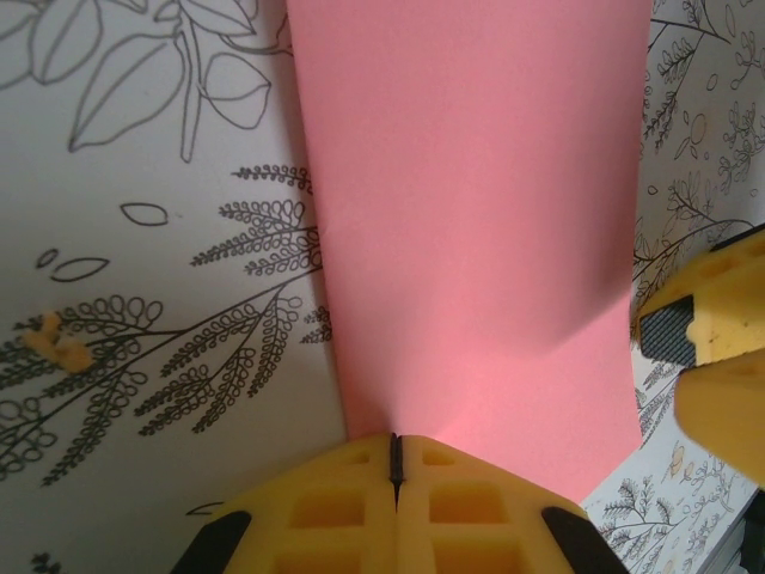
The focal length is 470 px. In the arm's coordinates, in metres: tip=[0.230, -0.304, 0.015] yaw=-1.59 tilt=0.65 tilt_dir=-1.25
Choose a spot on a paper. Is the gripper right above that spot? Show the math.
Paper: at (479, 239)
Spot straight below the gripper: (390, 454)
Offset right in the picture ≈ 0.021 m
Offset up in the picture ≈ 0.042 m
Picture right, in the arm's axes = (cos(yaw), sin(yaw)) = (cos(-1.59), sin(-1.59)) = (-0.019, -1.000)
Picture up, in the arm's axes = (-sin(yaw), cos(yaw)) = (1.000, -0.019)
Move = offset right × picture right + offset up × picture up = 0.021 × (-0.019, -1.000) + 0.042 × (1.000, -0.019) = (0.042, -0.022) m
Target = tip + move = (0.230, -0.304) + (0.042, -0.022) = (0.272, -0.326) m
Length of the move = √(0.042² + (-0.022)²) = 0.047 m
Lined up (within 0.02 m)? 0.047 ≥ 0.02, so no
